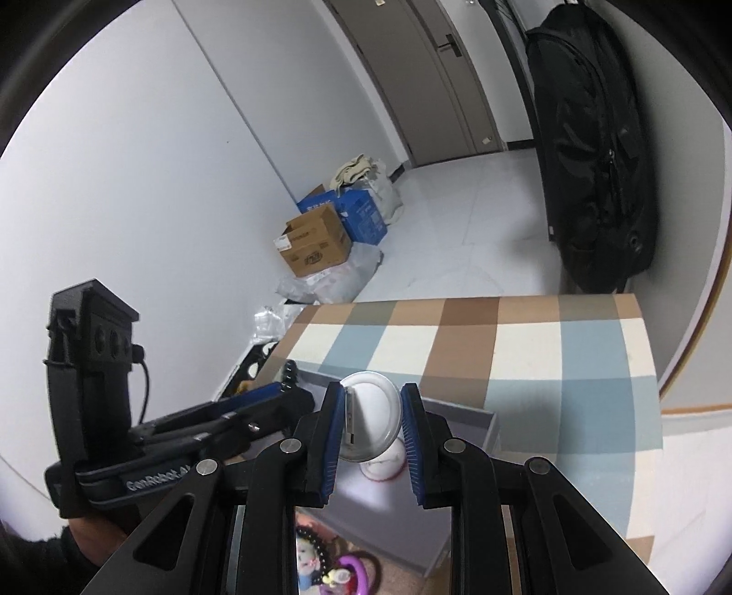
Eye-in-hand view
**I'd like to know the width of the box at x=314, y=242. Use m. Digits only.**
0.295

